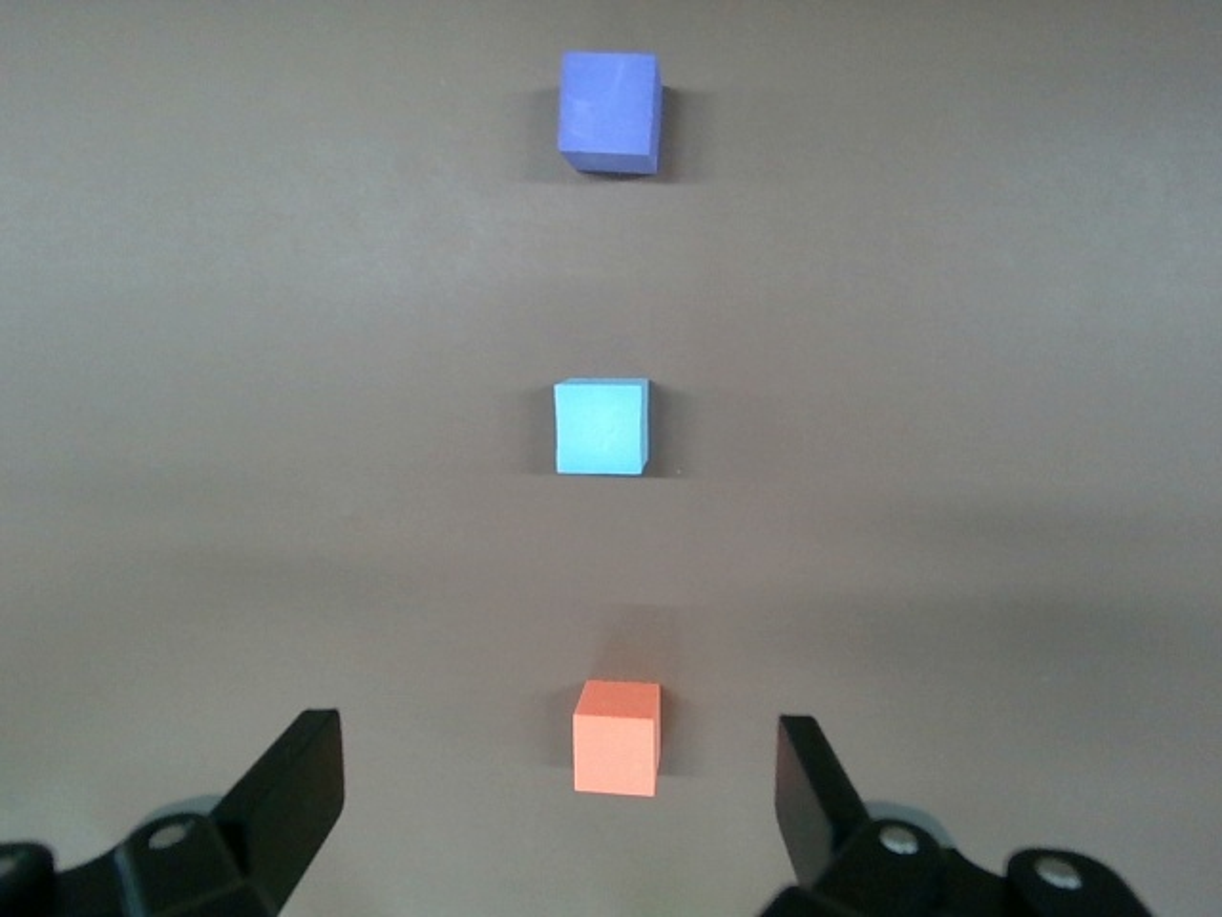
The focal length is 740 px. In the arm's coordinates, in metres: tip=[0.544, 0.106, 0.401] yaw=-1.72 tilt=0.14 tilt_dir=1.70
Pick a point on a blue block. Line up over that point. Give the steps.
Blue block: at (608, 132)
Going straight down, the gripper lands at: (668, 457)
Error right in the image ~ -0.034 m
Error up in the image ~ 0.220 m
Image right, in the arm's axes = (cos(yaw), sin(yaw)) = (cos(-1.72), sin(-1.72)) = (-0.149, -0.989)
Image up, in the arm's axes = (-sin(yaw), cos(yaw)) = (0.989, -0.149)
Move = error right * image right + error up * image up = -0.034 * (-0.149, -0.989) + 0.220 * (0.989, -0.149) = (0.223, 0.001) m
New position = tip + move = (0.544, 0.106) + (0.223, 0.001) = (0.767, 0.107) m
Distance to move = sqrt(0.223**2 + 0.001**2) = 0.223 m
Lined up before moving (within 0.02 m)? 0.223 >= 0.02, so no
